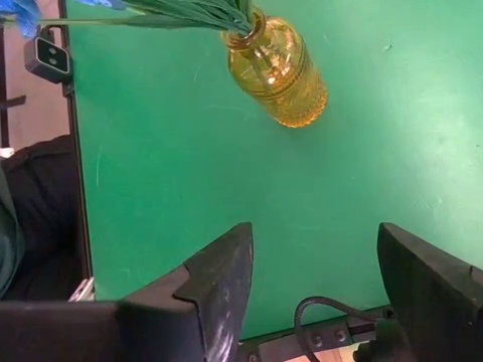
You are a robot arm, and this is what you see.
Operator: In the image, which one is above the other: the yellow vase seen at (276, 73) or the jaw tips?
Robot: The yellow vase seen at (276, 73)
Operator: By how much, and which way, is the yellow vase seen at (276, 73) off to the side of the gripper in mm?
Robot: Left by 18mm
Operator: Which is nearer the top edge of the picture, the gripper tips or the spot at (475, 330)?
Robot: The gripper tips
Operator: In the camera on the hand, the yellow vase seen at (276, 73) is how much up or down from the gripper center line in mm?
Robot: Up by 47mm
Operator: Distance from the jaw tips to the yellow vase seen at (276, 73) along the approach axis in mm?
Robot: 149mm
